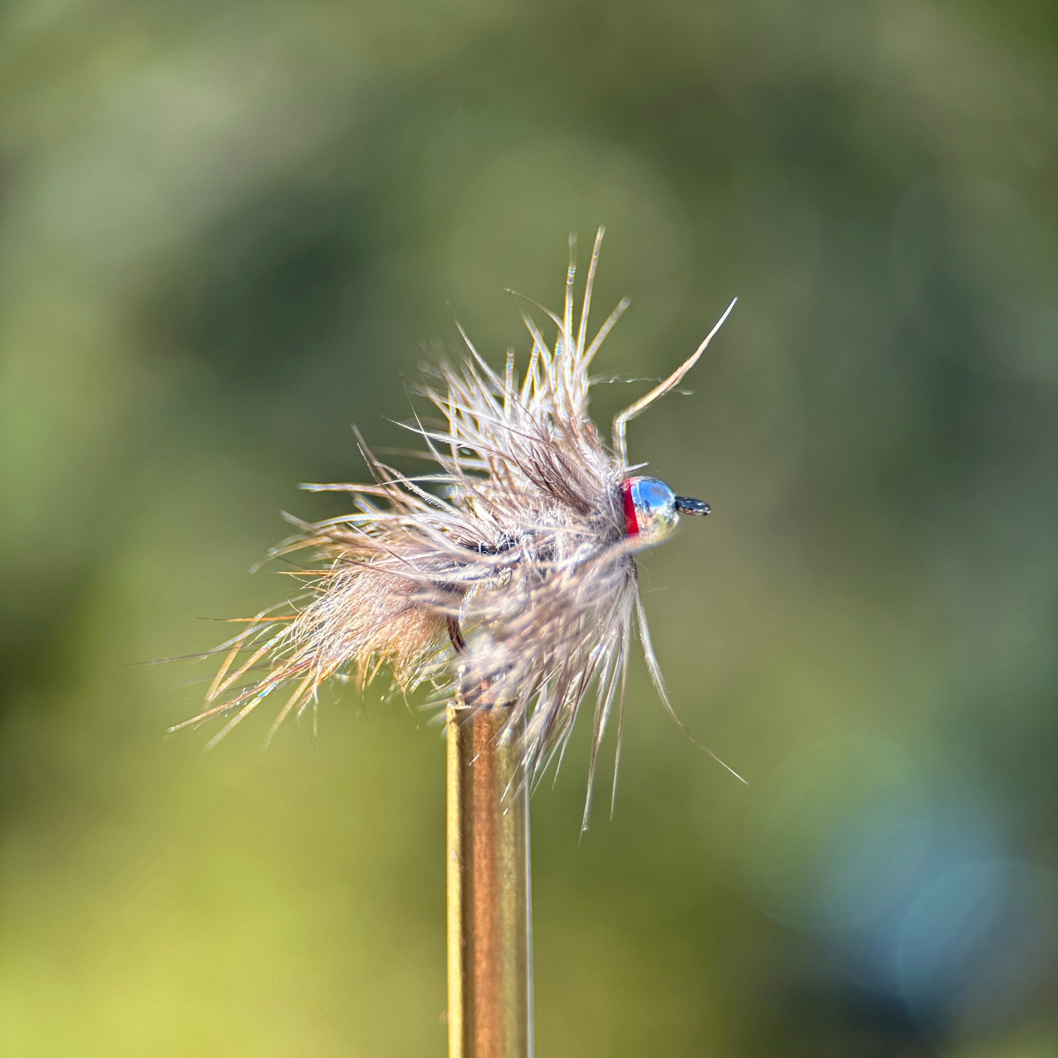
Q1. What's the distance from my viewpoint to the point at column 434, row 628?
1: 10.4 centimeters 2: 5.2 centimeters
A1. 2

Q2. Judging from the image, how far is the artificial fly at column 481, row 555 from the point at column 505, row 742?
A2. 0.8 centimeters

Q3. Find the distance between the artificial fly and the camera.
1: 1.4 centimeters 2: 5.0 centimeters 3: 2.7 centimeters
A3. 2

